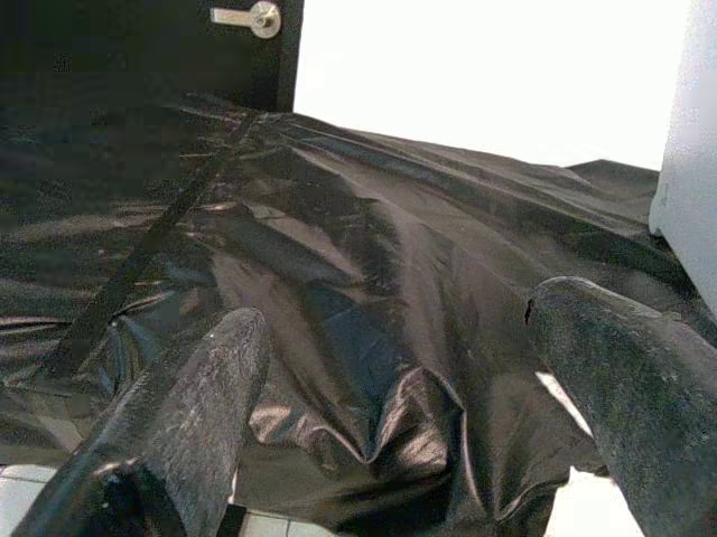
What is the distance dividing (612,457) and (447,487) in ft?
0.44

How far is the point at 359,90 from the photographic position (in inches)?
31.67

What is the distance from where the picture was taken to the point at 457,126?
2.699 ft

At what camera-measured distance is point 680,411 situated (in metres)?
0.06

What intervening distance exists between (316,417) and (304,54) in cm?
73.4

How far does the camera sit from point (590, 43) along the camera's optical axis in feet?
2.52

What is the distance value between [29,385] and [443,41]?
77.8cm

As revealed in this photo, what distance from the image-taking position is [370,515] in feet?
0.67

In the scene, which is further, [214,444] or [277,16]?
[277,16]

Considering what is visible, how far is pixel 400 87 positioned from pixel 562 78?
28.1 cm

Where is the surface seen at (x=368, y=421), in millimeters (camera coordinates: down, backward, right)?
(67, -202, 1)

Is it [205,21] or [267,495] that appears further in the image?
[205,21]

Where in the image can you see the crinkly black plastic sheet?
(337, 257)

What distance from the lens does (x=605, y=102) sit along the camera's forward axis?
2.635ft

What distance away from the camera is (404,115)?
0.82 m

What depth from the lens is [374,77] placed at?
79.6 cm

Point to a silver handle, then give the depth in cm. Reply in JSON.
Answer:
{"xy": [252, 17], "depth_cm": 78.4}

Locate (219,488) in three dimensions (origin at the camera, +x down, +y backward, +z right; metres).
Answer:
(0.036, -0.075, -0.024)

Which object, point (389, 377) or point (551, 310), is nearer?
point (551, 310)
